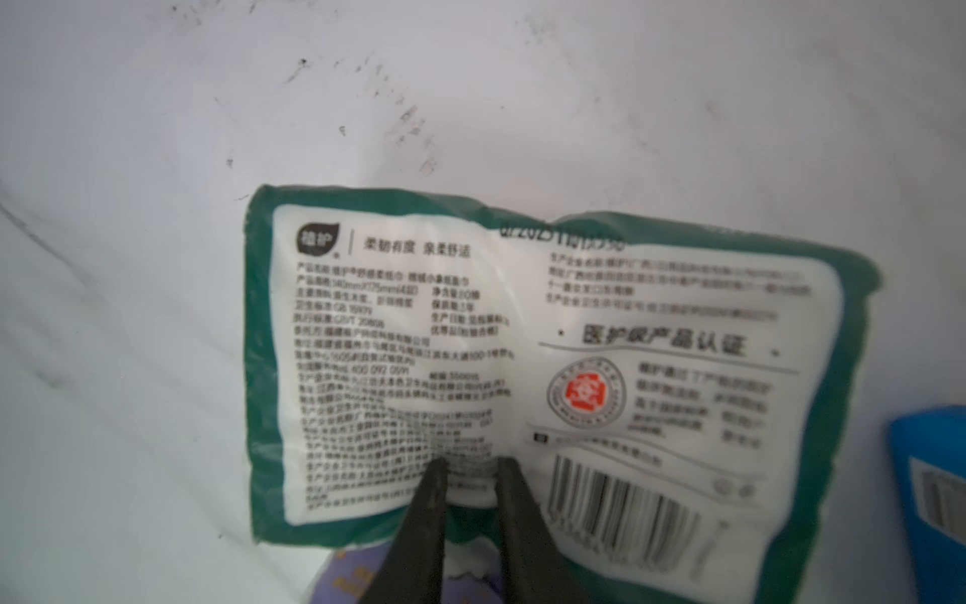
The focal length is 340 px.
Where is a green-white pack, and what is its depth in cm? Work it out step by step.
Location: (639, 353)
Edge pixels: (245, 353), (838, 442)
Apparent span = sqrt((838 - 245)^2 + (442 - 353)^2) = 600 px
Actual span: about 13.2 cm
Distance = focal length * actual span / apparent span = 340 * 13.2 / 600 = 7.5 cm
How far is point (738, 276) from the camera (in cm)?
6.8
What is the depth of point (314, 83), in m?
0.131
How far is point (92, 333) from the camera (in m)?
0.138
